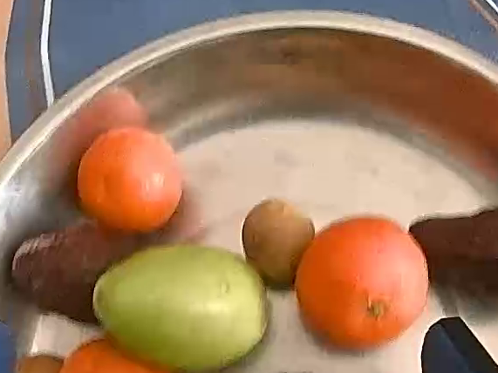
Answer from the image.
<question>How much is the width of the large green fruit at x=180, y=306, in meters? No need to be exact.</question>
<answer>approximately 0.05 m</answer>
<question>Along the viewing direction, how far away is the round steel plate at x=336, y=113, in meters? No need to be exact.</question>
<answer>approximately 0.19 m</answer>
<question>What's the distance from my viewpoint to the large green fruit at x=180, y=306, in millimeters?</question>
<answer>approximately 137 mm</answer>
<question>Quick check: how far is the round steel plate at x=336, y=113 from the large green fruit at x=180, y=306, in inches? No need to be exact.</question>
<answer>approximately 4 in</answer>
